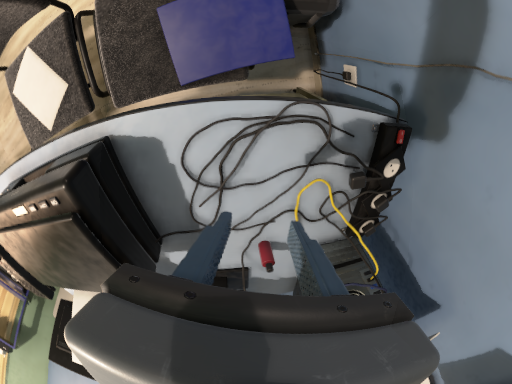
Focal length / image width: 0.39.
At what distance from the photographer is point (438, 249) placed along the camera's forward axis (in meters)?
0.386

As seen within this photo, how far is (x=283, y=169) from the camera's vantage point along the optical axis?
0.383 metres

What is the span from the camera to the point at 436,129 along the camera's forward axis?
0.332m

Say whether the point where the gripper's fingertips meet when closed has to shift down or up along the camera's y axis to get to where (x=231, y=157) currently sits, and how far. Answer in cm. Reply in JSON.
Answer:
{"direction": "up", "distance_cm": 9.8}

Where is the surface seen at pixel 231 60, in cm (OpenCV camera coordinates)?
(-6.5, -35.1, 45.0)

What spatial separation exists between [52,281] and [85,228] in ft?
1.169

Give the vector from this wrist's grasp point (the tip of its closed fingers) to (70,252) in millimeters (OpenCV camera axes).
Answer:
(-318, 66, 16)

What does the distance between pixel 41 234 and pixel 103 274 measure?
13.8cm

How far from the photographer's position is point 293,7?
0.423m

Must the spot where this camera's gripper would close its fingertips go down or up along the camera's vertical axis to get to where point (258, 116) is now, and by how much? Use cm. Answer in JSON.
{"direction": "up", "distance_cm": 16.0}

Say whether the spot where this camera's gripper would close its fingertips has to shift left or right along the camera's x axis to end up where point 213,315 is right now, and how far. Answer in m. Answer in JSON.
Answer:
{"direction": "left", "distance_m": 0.018}

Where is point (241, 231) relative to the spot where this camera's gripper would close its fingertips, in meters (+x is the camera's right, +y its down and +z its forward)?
(-0.040, 0.060, 0.273)

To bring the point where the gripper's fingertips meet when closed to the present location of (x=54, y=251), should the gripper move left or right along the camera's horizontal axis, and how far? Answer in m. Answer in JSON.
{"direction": "left", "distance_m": 0.369}

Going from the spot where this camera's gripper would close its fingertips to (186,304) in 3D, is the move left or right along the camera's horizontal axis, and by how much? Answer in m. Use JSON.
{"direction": "left", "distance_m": 0.028}

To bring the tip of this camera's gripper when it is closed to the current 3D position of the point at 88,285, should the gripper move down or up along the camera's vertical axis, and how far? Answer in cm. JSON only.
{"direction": "down", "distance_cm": 16.9}

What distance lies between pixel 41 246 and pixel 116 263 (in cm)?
17.7

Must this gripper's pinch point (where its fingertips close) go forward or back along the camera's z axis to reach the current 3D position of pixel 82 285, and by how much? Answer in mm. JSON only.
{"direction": "forward", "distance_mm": 90}

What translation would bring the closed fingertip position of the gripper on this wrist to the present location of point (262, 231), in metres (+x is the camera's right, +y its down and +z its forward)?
(0.012, 0.062, 0.285)

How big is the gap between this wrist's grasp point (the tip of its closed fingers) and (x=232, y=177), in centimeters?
19.0

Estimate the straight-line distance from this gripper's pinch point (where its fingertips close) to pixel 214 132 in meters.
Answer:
0.189
